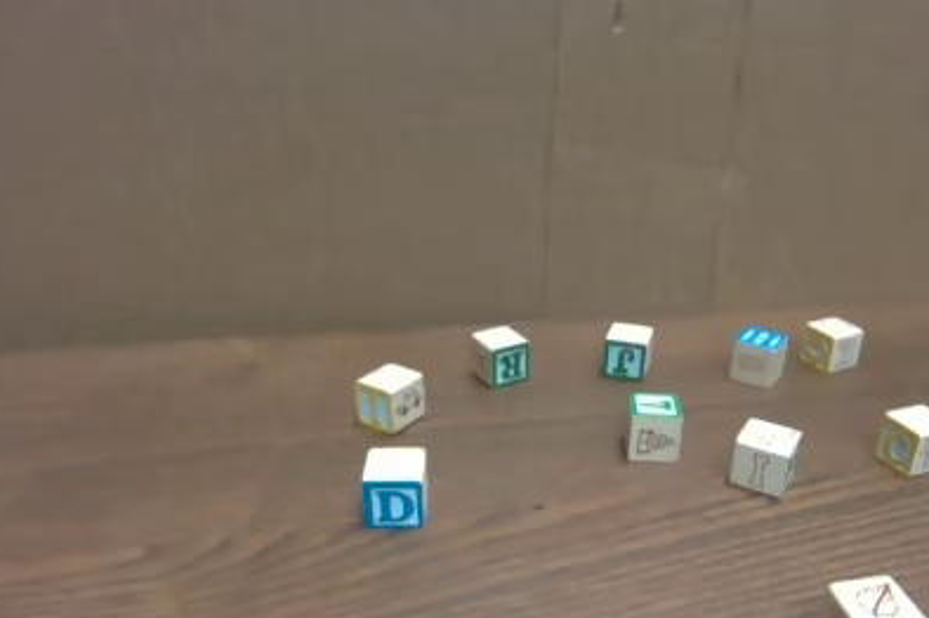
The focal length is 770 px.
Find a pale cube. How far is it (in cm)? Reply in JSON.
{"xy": [769, 444], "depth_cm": 41.8}
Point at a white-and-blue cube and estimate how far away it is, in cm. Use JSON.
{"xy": [397, 463], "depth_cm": 38.7}
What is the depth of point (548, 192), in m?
0.588
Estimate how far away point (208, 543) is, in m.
0.375
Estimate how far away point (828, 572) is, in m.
0.375
